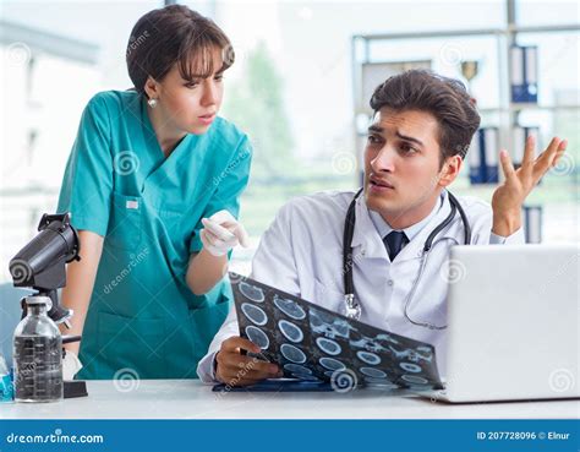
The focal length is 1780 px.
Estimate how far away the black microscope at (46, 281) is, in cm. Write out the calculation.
Endpoints: (44, 214), (54, 400)
Real size ≈ 33.5 cm
Size in pixels = sqrt((54 - 44)^2 + (400 - 214)^2) = 186 px
Depth = focal length * real size / size in pixels = 1780 * 33.5 / 186 = 320.6 cm
